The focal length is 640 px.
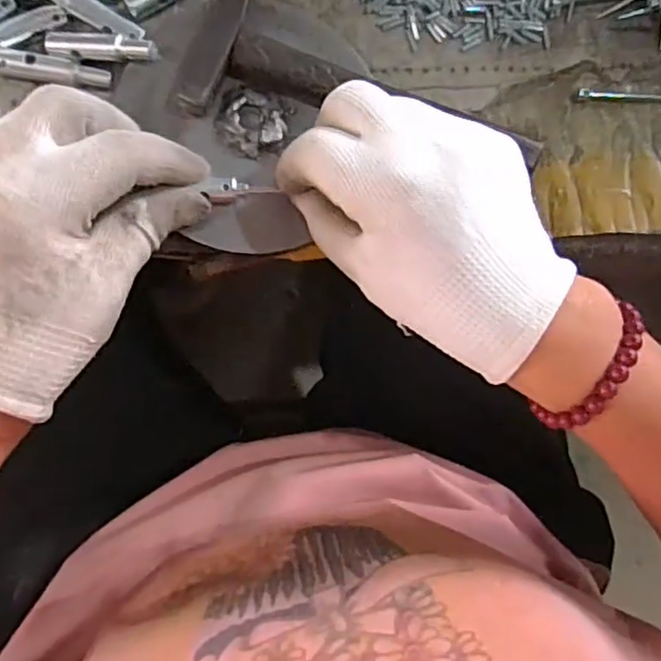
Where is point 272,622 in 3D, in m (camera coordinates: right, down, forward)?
(-0.023, 0.117, 0.265)

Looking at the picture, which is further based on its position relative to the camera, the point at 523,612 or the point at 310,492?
the point at 310,492

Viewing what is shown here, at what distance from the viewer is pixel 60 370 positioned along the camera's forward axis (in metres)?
0.27

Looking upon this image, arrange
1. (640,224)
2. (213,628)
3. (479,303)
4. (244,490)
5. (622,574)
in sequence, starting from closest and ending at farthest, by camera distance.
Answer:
(479,303)
(213,628)
(640,224)
(244,490)
(622,574)

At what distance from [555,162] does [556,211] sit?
27 millimetres

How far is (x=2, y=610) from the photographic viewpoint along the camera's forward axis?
15.65 inches

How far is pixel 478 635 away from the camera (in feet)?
0.81

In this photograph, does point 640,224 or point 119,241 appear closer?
point 119,241

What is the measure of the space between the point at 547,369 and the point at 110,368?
0.33m

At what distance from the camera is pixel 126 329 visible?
0.48 metres

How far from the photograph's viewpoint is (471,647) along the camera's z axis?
0.791 feet

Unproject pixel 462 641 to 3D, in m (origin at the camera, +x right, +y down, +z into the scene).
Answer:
(0.050, 0.117, 0.244)

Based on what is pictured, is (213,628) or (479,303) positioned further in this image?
(213,628)

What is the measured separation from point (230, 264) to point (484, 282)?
0.466ft

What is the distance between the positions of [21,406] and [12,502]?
21.2 cm

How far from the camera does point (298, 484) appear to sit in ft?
1.21

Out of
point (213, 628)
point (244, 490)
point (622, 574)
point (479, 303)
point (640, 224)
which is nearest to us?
point (479, 303)

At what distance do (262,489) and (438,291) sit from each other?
186 millimetres

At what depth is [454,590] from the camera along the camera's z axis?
0.27 m

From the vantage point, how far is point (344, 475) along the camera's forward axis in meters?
0.37

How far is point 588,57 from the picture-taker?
333 mm

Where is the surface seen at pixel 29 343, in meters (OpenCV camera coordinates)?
(-0.115, 0.004, 0.253)

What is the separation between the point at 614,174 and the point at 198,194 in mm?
218
